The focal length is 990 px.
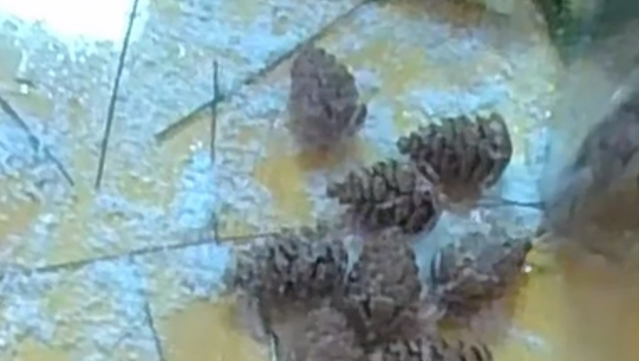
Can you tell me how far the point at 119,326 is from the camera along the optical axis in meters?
0.287

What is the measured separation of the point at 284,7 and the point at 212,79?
4.1 cm

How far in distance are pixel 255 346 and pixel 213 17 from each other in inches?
4.65

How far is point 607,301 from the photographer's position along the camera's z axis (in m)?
0.328

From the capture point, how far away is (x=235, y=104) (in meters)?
0.330

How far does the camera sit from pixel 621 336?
324mm

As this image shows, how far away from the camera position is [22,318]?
0.924 ft

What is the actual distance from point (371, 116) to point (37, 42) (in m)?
0.113

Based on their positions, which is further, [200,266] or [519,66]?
[519,66]

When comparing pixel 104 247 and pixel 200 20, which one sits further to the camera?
pixel 200 20

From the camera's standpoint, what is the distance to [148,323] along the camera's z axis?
11.41 inches

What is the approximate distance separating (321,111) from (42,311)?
104 mm

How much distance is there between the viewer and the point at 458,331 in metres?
0.313

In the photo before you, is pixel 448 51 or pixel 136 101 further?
pixel 448 51

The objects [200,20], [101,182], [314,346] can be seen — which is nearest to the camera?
[314,346]

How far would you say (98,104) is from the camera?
318 millimetres

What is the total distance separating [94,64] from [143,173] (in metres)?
0.042

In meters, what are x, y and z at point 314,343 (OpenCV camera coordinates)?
(-0.001, 0.046, 0.279)

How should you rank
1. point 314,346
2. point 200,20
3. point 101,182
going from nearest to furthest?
point 314,346 < point 101,182 < point 200,20

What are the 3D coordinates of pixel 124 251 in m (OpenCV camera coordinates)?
(-0.058, 0.021, 0.298)

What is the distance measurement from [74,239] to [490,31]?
17.1 cm

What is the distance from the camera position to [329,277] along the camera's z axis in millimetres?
290

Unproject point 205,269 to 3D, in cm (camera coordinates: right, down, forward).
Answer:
(-3.5, 2.7, 30.1)
